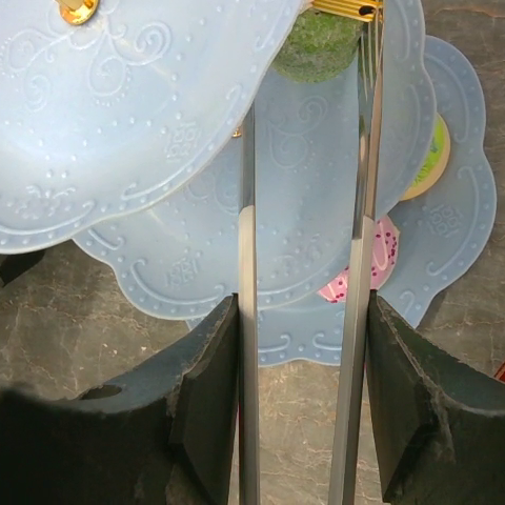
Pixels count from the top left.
(1) How far should you strafe to line up with the pale-blue stand at pixel x=24, y=125? Answer in a sentence.
Solution: The TCP must translate sideways to align with the pale-blue stand at pixel x=24, y=125, by 3.3 inches left.
(2) Report the distance the pale-blue stand at pixel x=24, y=125 lies ahead of the fingertips along the gripper's heading. Answer in a sentence.
Solution: In the gripper's forward direction, the gap from the tips to the pale-blue stand at pixel x=24, y=125 measures 1.3 inches.
